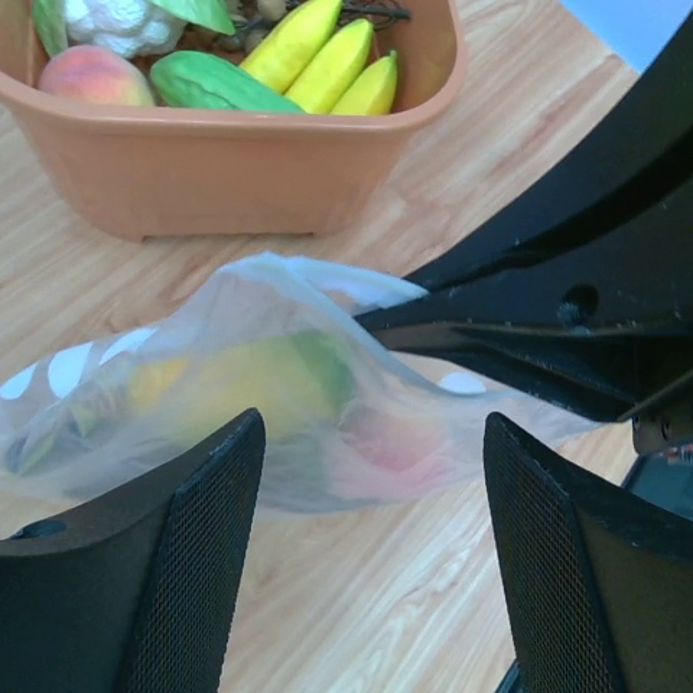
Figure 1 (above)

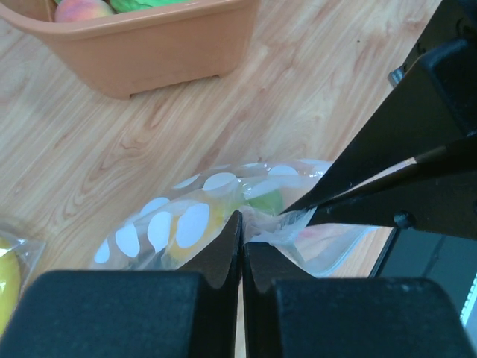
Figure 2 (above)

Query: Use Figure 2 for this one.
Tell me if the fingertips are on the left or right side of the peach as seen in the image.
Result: Right.
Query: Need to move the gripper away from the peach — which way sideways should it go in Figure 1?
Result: Right.
